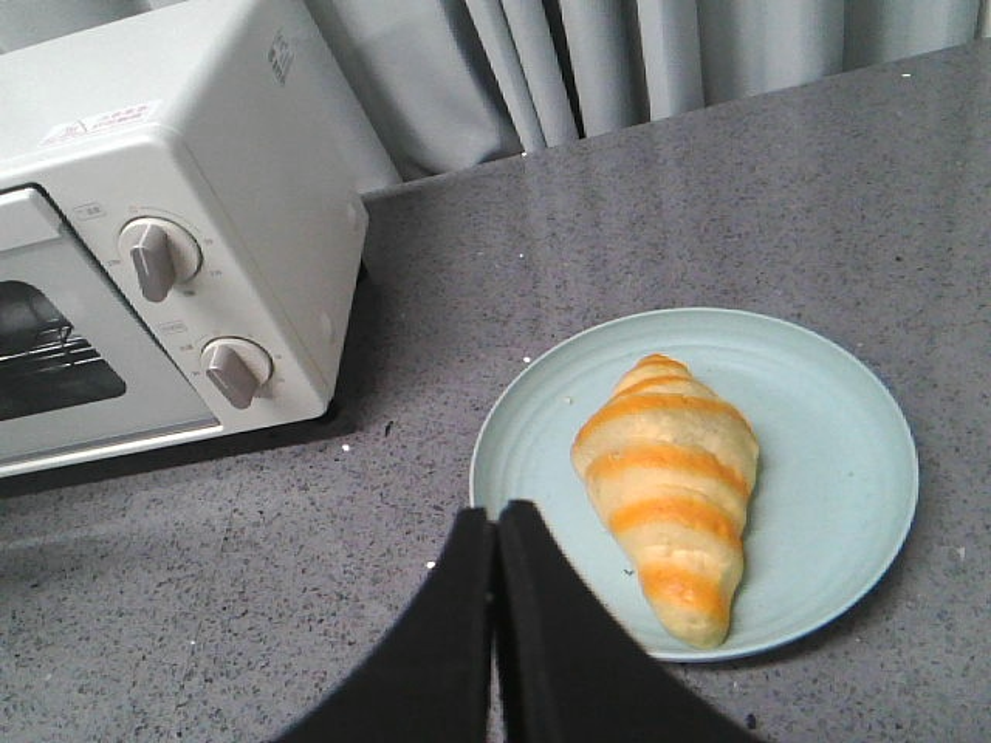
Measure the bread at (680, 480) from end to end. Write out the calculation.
True size ≈ 11.3 cm
Opposite edges: (621, 378), (738, 580)
Size in the image = √((738 − 621)² + (580 − 378)²) = 233 px
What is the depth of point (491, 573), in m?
0.091
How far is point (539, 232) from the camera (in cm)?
56.7
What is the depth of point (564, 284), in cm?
51.4
